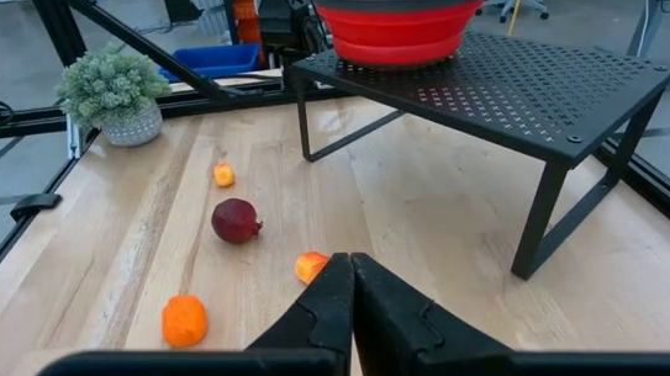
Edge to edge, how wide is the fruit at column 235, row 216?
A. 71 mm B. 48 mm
B

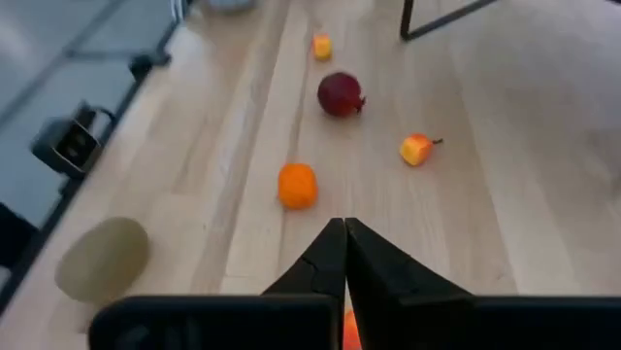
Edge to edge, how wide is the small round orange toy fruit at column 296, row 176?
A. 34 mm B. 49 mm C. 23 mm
A

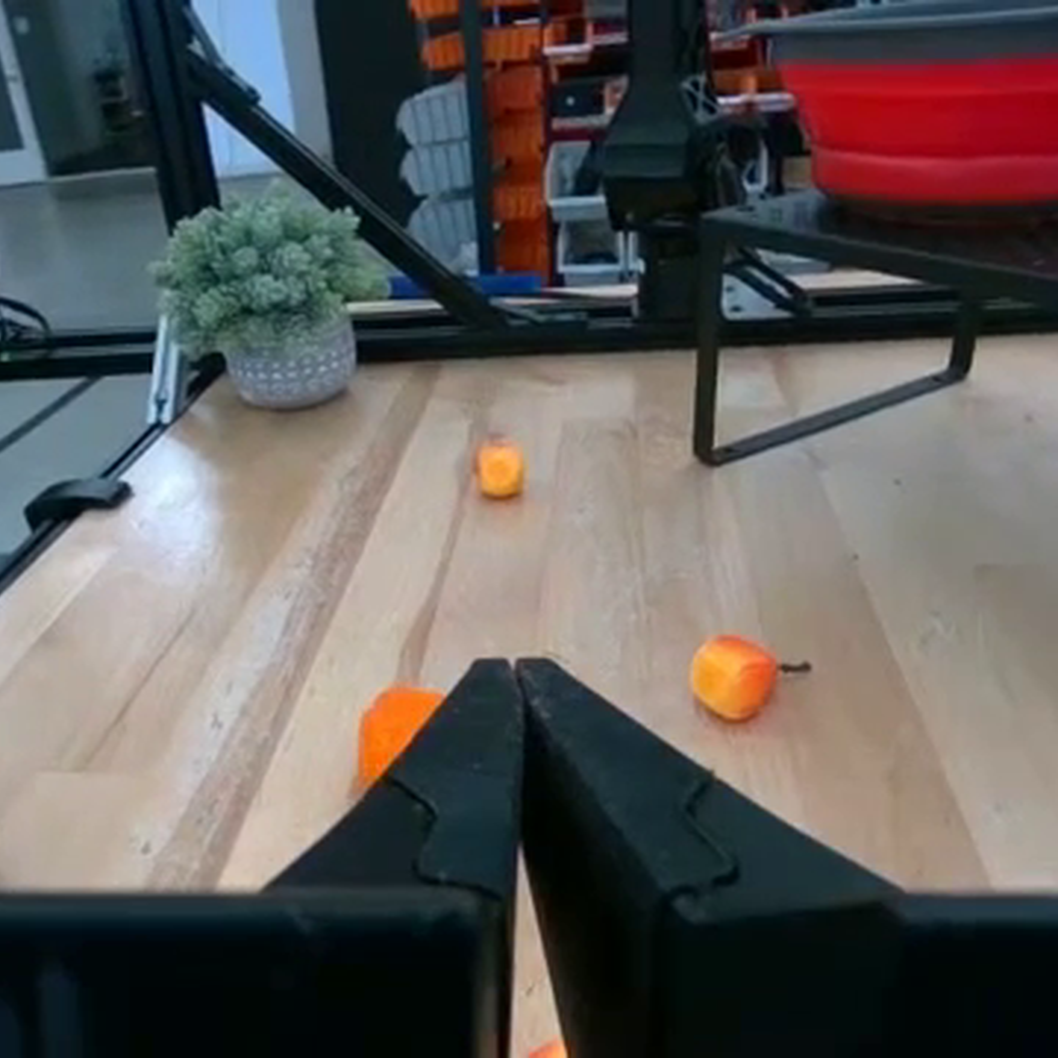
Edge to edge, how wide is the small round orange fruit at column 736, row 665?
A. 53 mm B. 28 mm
B

